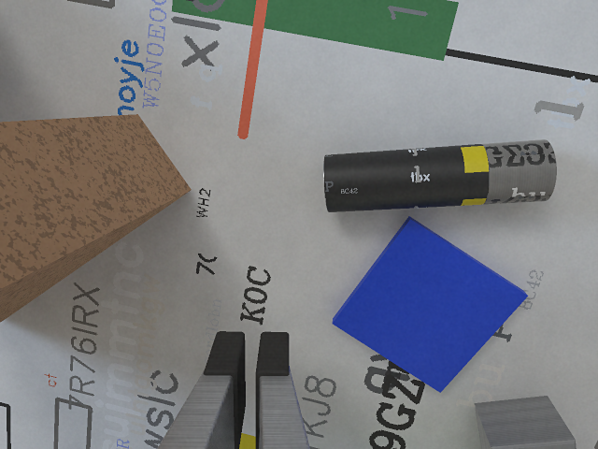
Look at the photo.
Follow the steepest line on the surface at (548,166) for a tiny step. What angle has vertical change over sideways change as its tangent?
roughly 16 deg
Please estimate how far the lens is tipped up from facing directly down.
roughly 17 deg
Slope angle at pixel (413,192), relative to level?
roughly 16 deg
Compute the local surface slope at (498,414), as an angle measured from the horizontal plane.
roughly 90 deg
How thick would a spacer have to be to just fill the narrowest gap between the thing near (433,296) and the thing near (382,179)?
roughly 0.006m
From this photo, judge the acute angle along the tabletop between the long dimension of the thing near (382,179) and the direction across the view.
roughly 5 deg
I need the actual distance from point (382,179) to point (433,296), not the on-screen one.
roughly 0.049m
